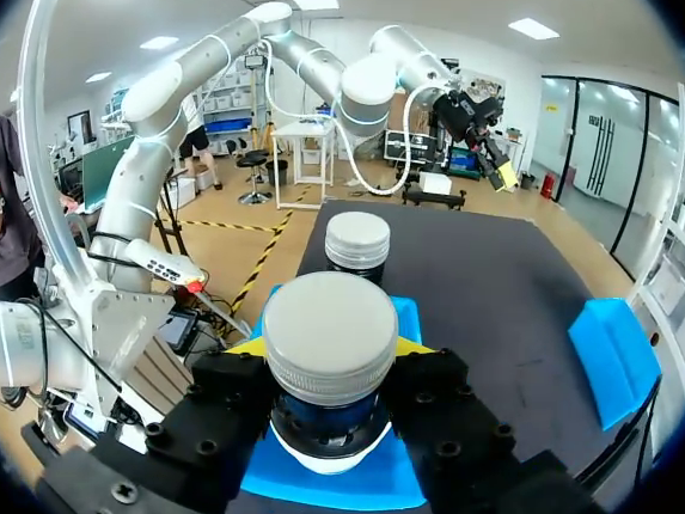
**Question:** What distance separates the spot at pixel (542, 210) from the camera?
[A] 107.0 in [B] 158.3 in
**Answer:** A

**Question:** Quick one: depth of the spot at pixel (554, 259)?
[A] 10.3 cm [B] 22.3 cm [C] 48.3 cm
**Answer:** C

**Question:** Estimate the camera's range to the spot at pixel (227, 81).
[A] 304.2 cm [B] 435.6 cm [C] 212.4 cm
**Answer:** A

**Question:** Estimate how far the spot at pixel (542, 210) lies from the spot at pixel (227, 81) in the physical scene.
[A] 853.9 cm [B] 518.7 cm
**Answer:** B

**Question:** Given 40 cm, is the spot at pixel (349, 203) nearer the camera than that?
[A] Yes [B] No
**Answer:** B

